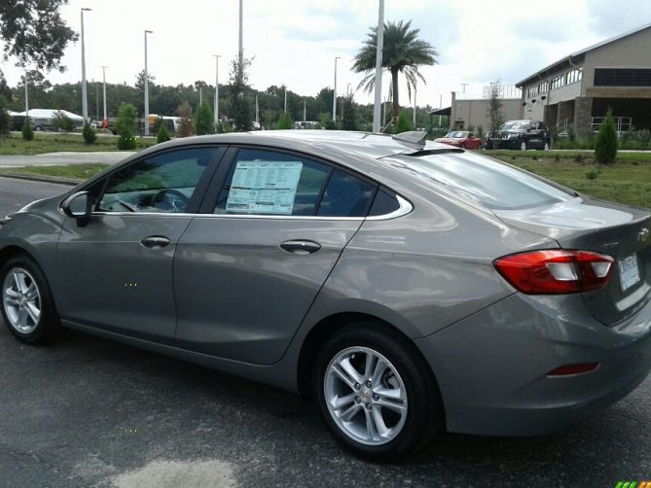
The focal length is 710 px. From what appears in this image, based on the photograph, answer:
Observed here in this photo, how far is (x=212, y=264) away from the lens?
3794mm

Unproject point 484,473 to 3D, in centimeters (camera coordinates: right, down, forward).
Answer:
(74, 107, 329)

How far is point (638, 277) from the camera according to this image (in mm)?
3438

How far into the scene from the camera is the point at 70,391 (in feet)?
13.8

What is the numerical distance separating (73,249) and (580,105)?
51.9 m

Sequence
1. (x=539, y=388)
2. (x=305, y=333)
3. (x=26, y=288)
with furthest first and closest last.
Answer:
(x=26, y=288)
(x=305, y=333)
(x=539, y=388)

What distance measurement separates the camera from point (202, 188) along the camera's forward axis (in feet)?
13.3

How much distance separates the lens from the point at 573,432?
375cm

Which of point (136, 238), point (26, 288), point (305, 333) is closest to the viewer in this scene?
point (305, 333)

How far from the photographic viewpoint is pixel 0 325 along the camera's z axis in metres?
5.52

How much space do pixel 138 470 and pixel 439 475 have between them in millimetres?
1388

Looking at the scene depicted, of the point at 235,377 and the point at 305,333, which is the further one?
the point at 235,377

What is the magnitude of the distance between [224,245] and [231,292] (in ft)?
0.83

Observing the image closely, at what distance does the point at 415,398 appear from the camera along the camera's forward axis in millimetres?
3129

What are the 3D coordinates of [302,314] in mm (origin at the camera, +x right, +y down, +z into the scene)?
(-114, 345, 3455)

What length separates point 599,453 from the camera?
11.5 ft

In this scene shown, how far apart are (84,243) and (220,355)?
4.29 feet

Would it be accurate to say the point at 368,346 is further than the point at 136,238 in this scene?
No

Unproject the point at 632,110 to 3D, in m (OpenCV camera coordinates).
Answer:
(23.77, -10.35, 54.59)

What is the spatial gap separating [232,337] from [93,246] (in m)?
1.25

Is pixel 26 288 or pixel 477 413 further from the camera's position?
pixel 26 288

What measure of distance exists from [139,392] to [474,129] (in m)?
54.7

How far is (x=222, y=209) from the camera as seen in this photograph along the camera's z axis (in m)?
3.92
